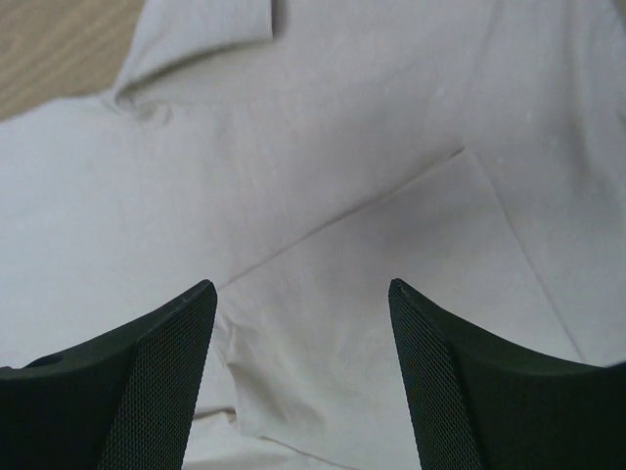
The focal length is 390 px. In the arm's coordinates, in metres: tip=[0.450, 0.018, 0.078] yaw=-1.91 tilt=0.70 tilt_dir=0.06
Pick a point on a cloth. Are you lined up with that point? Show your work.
Cloth: at (433, 144)
Spot straight below the gripper: (338, 248)
Error right in the picture ≈ 0.045 m
Error up in the picture ≈ 0.053 m
Picture right, in the arm's axes = (cos(yaw), sin(yaw)) = (cos(-1.91), sin(-1.91)) = (-0.333, -0.943)
Picture up, in the arm's axes = (-sin(yaw), cos(yaw)) = (0.943, -0.333)
Move = error right × picture right + error up × picture up = 0.045 × (-0.333, -0.943) + 0.053 × (0.943, -0.333) = (0.035, -0.060) m
New position = tip + move = (0.450, 0.018) + (0.035, -0.060) = (0.485, -0.042) m
Distance to move = √(0.035² + (-0.060)²) = 0.069 m
Lined up (within 0.02 m)? 0.069 ≥ 0.02, so no
